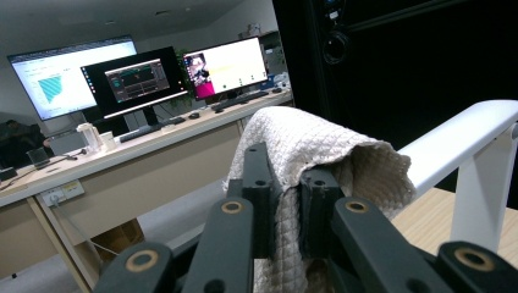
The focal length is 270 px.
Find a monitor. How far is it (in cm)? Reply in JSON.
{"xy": [48, 68], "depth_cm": 355.4}
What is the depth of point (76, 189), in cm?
138.7
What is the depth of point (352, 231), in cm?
6.2
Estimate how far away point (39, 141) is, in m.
3.931
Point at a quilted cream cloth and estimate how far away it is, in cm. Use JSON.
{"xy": [308, 143], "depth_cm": 9.3}
